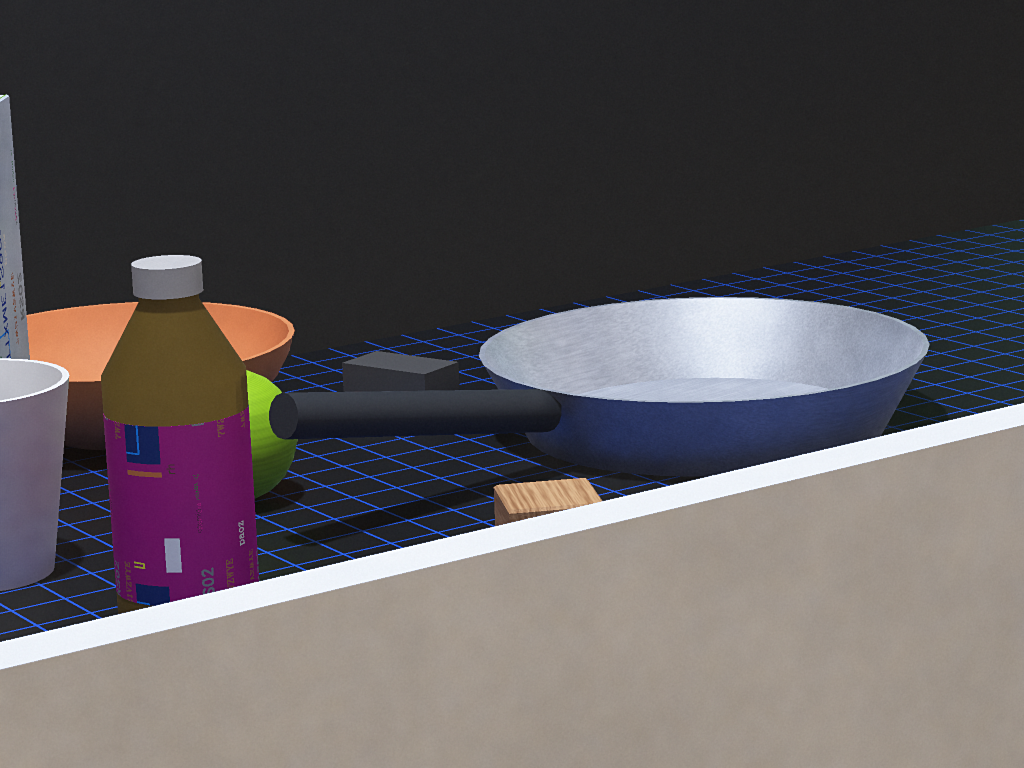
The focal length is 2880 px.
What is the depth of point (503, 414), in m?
1.431
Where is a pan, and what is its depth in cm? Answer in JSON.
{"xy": [658, 369], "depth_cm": 163.9}
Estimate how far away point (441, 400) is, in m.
1.405
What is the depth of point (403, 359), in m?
1.599
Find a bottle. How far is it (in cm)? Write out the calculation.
Location: (177, 445)
Opposite edges: (105, 437), (249, 427)
Span in the image = sqrt((249 - 105)**2 + (437 - 427)**2) = 144 px
True span ~ 6.1 cm
Depth = focal length * true span / span in the image = 2880 * 6.1 / 144 = 122.0 cm
